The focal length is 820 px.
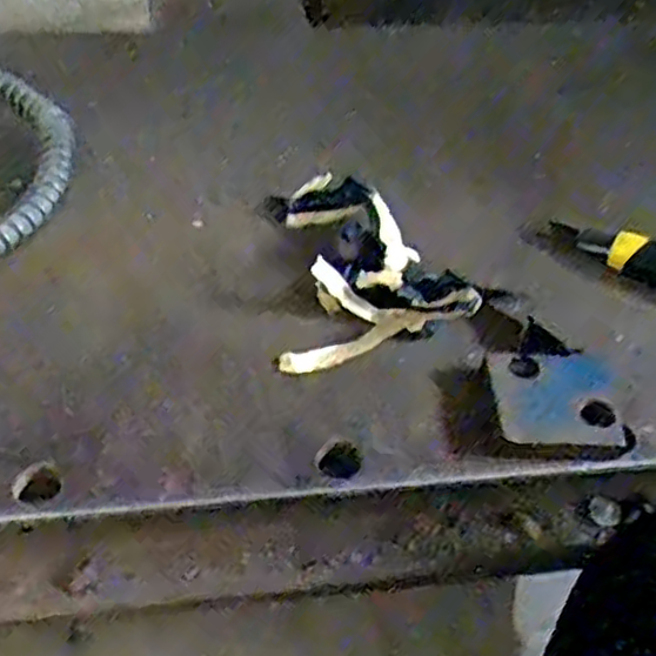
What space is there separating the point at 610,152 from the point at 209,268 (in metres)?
0.231

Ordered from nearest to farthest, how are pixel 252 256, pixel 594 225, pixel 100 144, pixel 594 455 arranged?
pixel 594 455 → pixel 252 256 → pixel 594 225 → pixel 100 144

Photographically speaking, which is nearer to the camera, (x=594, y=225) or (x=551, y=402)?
(x=551, y=402)

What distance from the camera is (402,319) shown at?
476 millimetres

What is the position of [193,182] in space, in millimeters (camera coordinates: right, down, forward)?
(-113, -122, 689)

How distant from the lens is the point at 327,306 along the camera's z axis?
49.0cm

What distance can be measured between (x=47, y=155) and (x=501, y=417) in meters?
0.350

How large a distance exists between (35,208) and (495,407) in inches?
12.12

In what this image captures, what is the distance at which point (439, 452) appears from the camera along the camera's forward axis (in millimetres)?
440

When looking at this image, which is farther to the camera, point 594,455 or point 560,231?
point 560,231

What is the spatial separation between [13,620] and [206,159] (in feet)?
1.238

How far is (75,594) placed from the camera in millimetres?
470

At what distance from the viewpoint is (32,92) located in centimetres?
59.0

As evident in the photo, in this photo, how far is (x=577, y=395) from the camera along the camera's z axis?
470mm

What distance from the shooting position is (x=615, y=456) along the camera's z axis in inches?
16.96

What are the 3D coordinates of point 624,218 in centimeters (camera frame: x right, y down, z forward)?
(18.6, -6.9, 52.5)

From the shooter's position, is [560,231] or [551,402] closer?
[551,402]

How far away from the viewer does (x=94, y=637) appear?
470 millimetres

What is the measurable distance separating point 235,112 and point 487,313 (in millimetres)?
279

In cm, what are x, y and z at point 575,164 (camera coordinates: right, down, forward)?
(14.4, -9.5, 48.8)

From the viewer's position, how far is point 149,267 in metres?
0.490

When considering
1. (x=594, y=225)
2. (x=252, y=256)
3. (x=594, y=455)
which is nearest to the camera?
(x=594, y=455)
